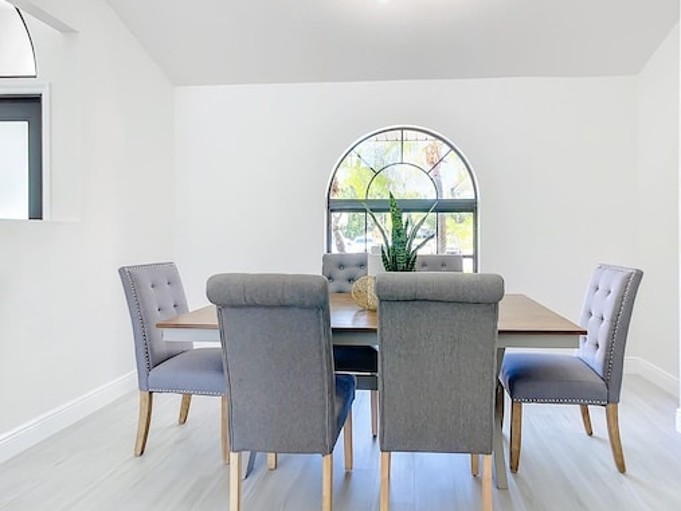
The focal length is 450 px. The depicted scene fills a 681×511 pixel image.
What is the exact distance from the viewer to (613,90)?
3547 millimetres

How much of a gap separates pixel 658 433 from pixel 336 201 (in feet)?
9.24

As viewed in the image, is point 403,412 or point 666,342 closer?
point 403,412

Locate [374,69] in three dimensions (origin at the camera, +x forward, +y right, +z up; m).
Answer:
(3.67, 0.28, 1.52)

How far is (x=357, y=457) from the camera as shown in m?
2.36

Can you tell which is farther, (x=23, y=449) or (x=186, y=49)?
(x=186, y=49)

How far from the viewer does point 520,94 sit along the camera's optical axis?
12.1ft

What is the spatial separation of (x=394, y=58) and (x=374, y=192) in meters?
1.11

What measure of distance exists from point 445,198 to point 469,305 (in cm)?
256

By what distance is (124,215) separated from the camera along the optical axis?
3.39m

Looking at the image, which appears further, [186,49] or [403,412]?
[186,49]

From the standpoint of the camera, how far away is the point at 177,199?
13.4 feet

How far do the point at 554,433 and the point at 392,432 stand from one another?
4.70 ft

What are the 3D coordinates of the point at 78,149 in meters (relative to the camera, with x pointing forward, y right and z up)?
(2.95, -1.65, 0.67)

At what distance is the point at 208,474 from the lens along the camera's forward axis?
2.22m

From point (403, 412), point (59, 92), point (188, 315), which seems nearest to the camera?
point (403, 412)

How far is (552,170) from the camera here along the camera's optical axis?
12.0 feet

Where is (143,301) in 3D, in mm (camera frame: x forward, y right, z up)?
(2325, -977, -228)

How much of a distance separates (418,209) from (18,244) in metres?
2.78

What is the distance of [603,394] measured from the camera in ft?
6.54

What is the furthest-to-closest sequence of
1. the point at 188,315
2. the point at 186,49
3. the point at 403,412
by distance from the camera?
the point at 186,49, the point at 188,315, the point at 403,412

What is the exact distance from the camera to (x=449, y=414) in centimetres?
160

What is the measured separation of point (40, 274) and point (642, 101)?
4.37 metres
